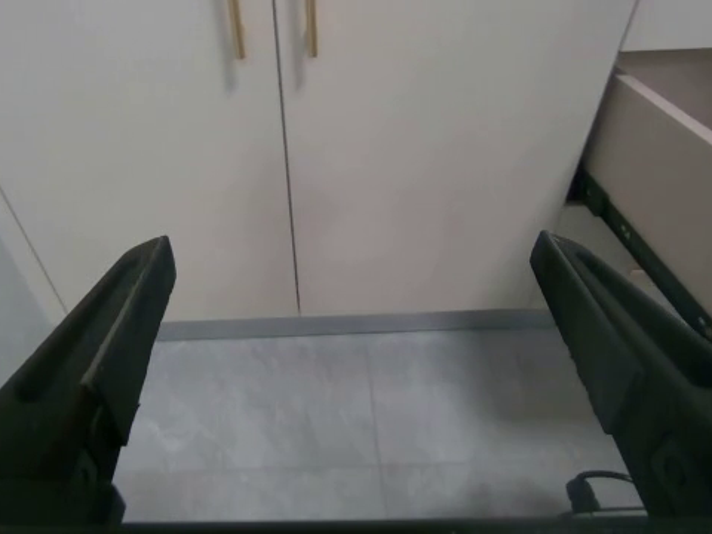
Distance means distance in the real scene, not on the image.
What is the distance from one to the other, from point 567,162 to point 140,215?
2.021 ft

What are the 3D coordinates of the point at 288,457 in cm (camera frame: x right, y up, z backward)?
(-11.4, -31.8, -80.1)

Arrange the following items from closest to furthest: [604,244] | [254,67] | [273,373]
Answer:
[254,67] → [604,244] → [273,373]

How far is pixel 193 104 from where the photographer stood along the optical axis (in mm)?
595

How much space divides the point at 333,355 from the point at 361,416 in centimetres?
14.2

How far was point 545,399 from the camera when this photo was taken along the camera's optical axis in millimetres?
898

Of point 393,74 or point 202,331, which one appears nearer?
point 393,74

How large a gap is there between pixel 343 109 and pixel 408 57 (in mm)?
99

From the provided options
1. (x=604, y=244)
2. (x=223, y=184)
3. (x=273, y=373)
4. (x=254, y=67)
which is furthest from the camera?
(x=273, y=373)

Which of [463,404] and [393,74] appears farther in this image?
[463,404]

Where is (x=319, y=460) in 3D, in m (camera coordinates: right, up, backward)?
(-0.062, -0.321, -0.799)

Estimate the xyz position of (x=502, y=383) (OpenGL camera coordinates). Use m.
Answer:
(0.268, -0.217, -0.922)

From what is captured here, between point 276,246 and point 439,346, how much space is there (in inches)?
16.12

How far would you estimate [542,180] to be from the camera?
2.384 feet

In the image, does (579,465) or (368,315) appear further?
(368,315)

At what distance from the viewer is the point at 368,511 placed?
29.16 inches

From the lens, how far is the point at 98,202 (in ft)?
2.188

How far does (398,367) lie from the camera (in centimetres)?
94.3

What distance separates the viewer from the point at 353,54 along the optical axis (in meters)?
0.580

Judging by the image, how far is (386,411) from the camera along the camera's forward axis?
34.30 inches

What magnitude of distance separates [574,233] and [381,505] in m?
0.520

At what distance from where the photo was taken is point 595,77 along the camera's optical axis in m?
0.633

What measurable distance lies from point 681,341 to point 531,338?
0.957m
